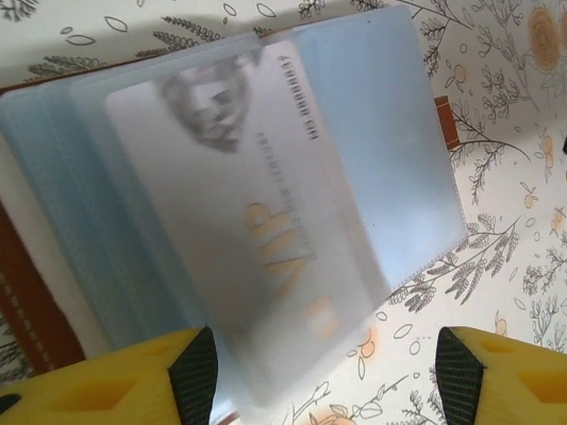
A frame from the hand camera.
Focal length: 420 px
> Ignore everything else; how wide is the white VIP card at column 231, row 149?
Best guess: 0.051 meters.
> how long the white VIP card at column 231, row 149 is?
Roughly 0.086 meters at its longest.
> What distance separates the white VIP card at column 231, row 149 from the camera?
Roughly 0.103 meters from the viewpoint.
